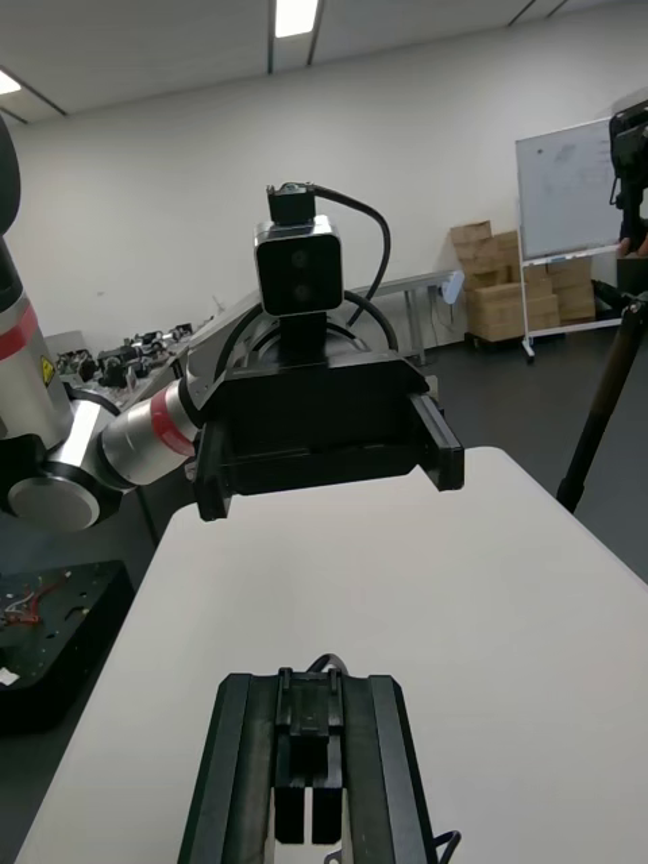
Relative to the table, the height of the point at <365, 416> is 376 millimetres.
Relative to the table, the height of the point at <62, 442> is 352 millimetres.
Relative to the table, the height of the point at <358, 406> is 383 millimetres.
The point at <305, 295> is 442 millimetres above the table.
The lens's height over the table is 459 millimetres.
